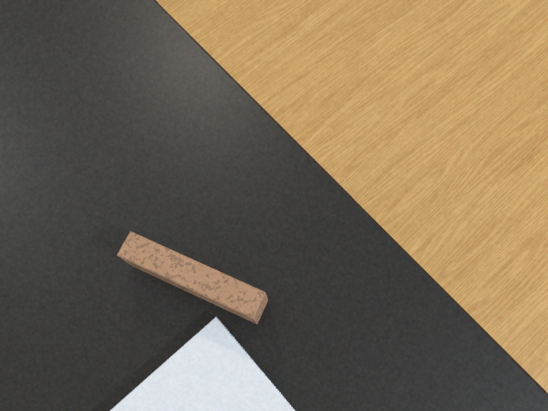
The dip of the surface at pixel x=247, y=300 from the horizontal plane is 0°.
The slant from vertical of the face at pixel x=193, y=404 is 90°.
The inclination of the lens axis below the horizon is 70°.
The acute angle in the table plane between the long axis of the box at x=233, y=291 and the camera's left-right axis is 25°.
